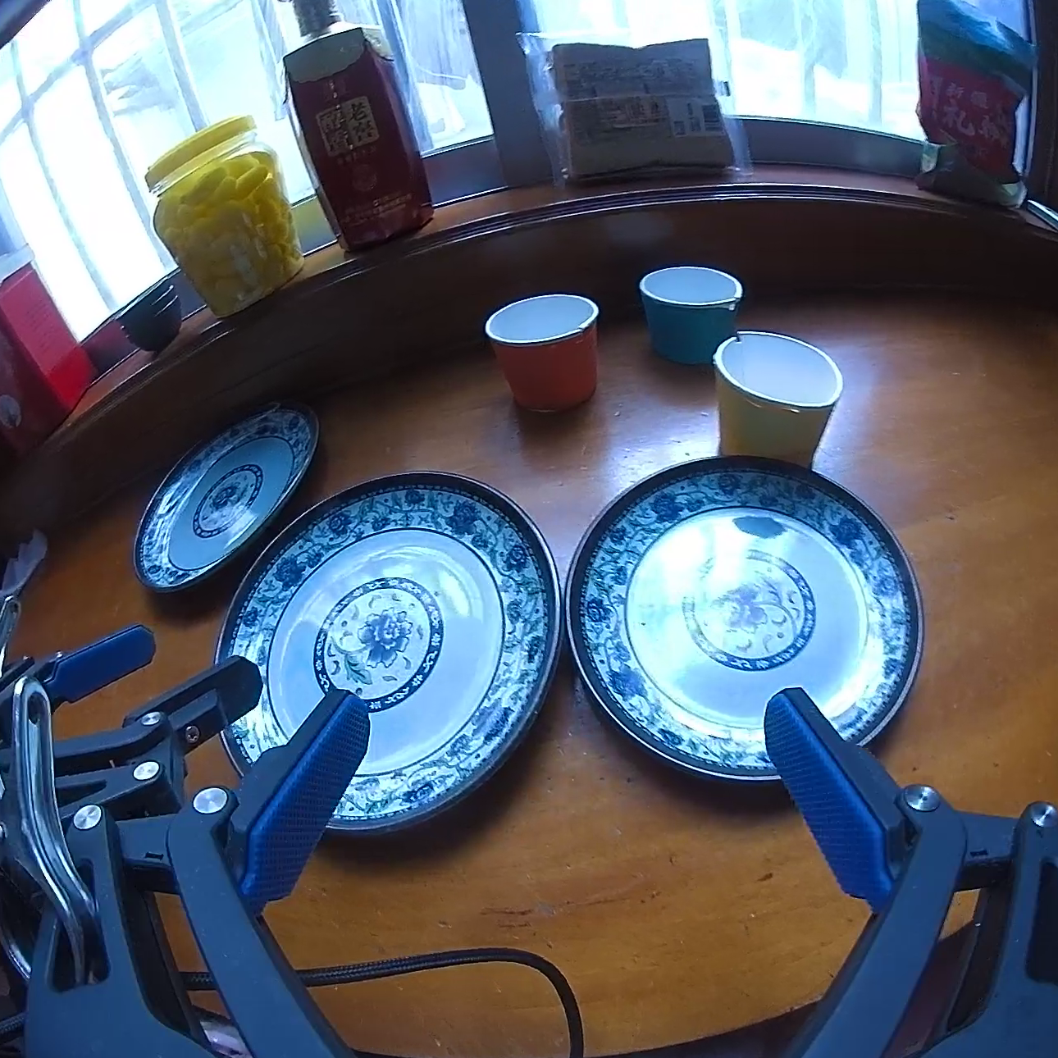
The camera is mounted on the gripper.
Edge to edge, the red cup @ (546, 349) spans 5.8 centimetres.
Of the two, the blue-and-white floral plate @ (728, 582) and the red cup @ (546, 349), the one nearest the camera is the blue-and-white floral plate.
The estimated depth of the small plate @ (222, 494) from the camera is 28.8 centimetres.
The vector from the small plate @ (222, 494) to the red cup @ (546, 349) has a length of 23.8 centimetres.
